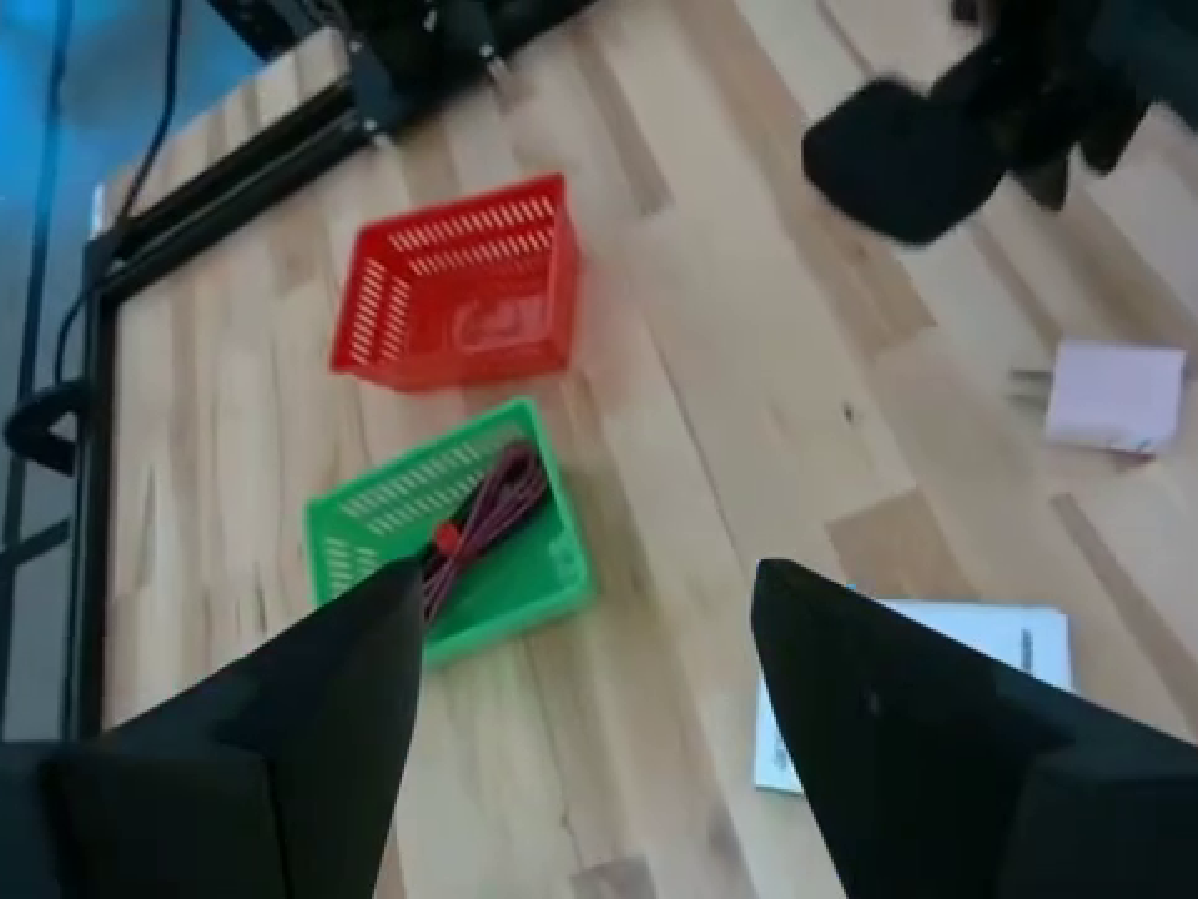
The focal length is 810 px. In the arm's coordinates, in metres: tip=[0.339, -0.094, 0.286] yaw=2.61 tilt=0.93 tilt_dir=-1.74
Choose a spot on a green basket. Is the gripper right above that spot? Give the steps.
Green basket: pixel (348, 545)
Where the gripper would land: (847, 801)
Error right in the image: about -0.250 m
Error up in the image: about 0.147 m
Image right, in the arm's axes = (cos(yaw), sin(yaw)) = (cos(2.61), sin(2.61)) = (-0.862, 0.507)
Image up, in the arm's axes = (-sin(yaw), cos(yaw)) = (-0.507, -0.862)
Move = error right * image right + error up * image up = -0.250 * (-0.862, 0.507) + 0.147 * (-0.507, -0.862) = (0.141, -0.253) m
Goal = tip + move = (0.339, -0.094) + (0.141, -0.253) = (0.480, -0.347) m
Distance to move = sqrt(0.141^2 + (-0.253)^2) = 0.290 m
Lined up (within 0.02 m)? 0.290 >= 0.02, so no
